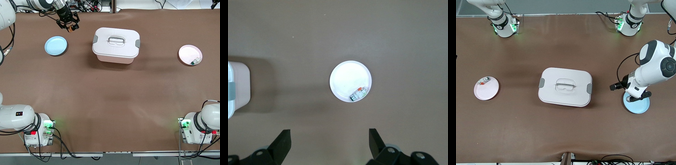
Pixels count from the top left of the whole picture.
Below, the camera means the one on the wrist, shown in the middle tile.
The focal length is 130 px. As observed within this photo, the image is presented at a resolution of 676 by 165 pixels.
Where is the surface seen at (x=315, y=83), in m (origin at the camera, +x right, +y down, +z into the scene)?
(-0.106, 0.000, 0.605)

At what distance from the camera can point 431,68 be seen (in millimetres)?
591

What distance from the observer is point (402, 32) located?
57.3 centimetres

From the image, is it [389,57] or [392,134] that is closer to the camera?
[389,57]

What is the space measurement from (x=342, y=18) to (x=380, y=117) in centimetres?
47.8

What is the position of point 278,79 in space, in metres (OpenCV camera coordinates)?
(-0.272, -0.014, 0.604)

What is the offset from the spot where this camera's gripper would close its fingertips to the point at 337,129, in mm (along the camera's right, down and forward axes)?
(5, 160, 466)

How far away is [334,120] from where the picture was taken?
62.5 centimetres

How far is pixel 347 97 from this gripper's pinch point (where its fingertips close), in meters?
0.446

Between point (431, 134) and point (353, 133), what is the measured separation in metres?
0.374

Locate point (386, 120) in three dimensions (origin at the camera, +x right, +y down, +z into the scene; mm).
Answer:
(222, 178, 623)

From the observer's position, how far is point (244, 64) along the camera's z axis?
22.99 inches

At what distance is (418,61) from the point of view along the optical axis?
1.929 feet

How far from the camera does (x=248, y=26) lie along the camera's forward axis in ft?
1.888

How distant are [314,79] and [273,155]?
0.499m

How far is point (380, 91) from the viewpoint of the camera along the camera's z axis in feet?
1.989

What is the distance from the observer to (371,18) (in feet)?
1.861

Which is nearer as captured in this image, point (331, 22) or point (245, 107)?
point (331, 22)

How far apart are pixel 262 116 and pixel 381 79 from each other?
0.582 metres

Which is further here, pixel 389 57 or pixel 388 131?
pixel 388 131

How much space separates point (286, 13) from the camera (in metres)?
0.568

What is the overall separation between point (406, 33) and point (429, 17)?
112mm

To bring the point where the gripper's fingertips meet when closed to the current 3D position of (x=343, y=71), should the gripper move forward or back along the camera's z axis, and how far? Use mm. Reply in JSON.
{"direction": "forward", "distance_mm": 430}

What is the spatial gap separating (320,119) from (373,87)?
286 mm

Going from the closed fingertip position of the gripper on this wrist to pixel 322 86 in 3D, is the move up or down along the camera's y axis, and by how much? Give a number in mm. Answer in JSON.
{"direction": "up", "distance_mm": 46}
